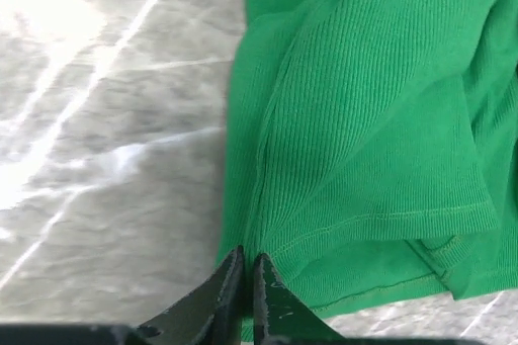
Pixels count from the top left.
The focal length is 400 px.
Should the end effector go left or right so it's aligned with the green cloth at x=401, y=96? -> That's right.
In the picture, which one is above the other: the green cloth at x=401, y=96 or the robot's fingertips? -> In the picture, the green cloth at x=401, y=96 is above the robot's fingertips.
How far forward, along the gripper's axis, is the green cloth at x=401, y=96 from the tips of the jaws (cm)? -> 6.9 cm forward.
